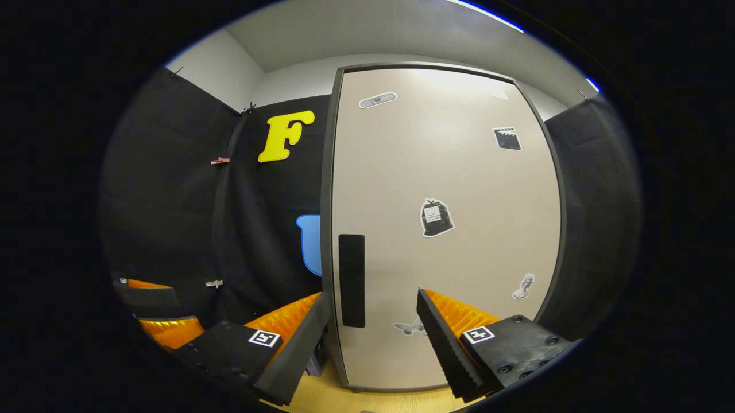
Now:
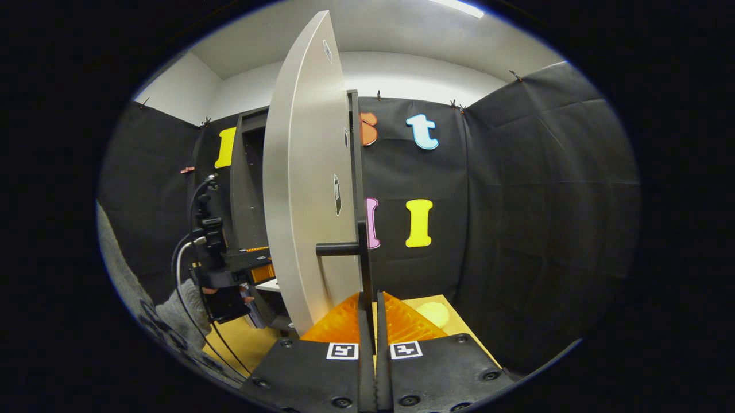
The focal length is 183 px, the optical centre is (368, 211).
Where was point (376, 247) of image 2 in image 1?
hidden
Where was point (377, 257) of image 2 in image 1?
hidden
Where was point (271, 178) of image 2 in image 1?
moved
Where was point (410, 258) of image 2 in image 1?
hidden
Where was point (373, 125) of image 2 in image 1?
hidden
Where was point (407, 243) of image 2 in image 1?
hidden
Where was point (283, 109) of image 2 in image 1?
moved
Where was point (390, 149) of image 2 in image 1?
hidden
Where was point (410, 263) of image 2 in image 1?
hidden
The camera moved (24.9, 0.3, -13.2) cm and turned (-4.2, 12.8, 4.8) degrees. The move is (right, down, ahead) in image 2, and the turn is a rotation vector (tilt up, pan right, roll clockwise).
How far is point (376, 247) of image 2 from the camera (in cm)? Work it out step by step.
Match in image 1: hidden, so can't triangulate
Depth by eye ≈ 96.8 cm
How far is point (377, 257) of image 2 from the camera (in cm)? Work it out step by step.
Match in image 1: hidden, so can't triangulate
Depth by eye ≈ 97.0 cm
